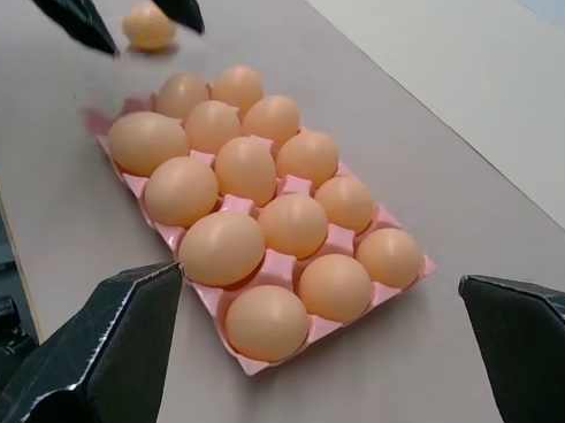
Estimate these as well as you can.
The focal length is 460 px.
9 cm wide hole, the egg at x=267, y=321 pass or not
yes
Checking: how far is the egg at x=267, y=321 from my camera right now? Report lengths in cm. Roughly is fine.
~22 cm
